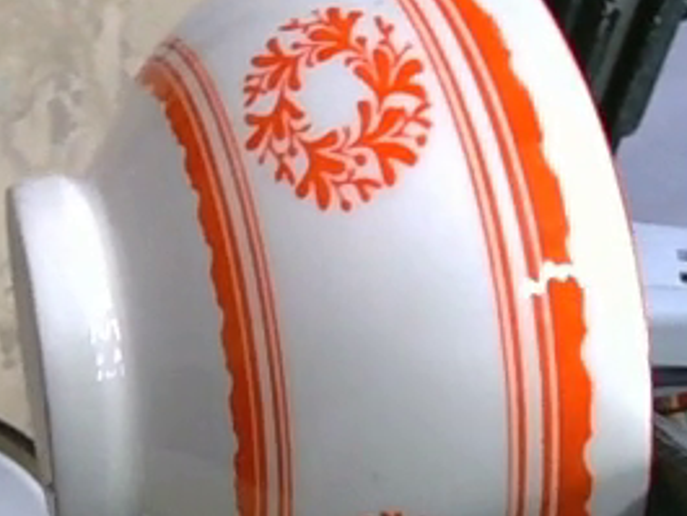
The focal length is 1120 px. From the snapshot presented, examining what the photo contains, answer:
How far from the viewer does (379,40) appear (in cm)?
12.1

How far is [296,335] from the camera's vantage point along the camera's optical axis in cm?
11.6

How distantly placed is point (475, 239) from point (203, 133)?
0.109 ft

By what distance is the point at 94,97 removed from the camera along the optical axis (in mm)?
493

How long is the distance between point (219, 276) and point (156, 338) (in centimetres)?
1.1

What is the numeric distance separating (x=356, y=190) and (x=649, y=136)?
662mm

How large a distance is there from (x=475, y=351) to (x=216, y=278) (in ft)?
0.095

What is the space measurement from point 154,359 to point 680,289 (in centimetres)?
35.8

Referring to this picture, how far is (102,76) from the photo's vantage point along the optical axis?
0.502m

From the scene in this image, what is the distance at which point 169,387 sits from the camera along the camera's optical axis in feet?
0.407

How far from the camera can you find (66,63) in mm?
480

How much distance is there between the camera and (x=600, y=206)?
0.116m

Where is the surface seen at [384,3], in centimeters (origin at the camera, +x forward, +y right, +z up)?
(12.3, 0.4, 2.8)

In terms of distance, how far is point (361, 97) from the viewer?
0.389 feet

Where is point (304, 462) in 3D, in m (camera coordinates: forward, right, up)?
(0.118, -0.004, -0.022)

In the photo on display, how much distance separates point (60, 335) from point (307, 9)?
4.6cm

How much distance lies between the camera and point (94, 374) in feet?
0.413

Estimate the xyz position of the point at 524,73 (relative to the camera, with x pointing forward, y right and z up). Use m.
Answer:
(0.118, 0.019, 0.019)
